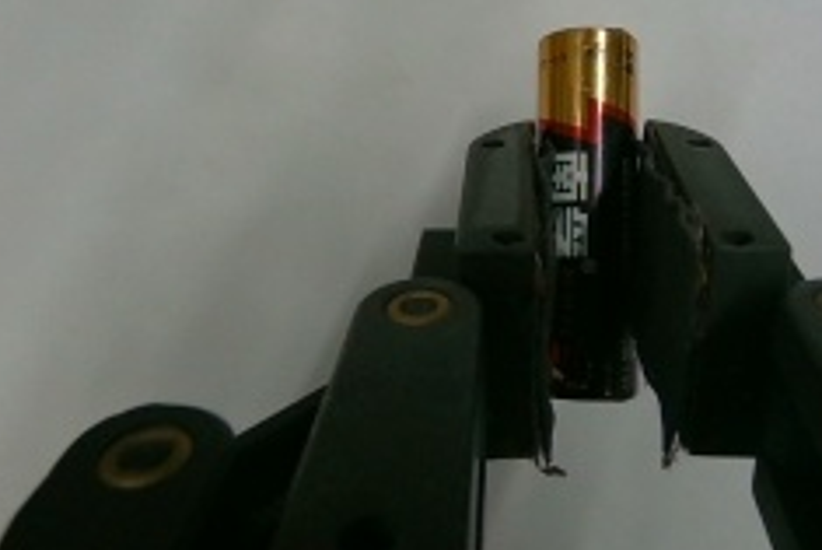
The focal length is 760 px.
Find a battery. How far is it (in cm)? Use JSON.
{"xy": [585, 54], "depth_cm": 8.9}
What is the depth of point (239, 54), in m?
0.153
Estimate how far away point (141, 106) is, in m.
0.150
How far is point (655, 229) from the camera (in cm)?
8.7
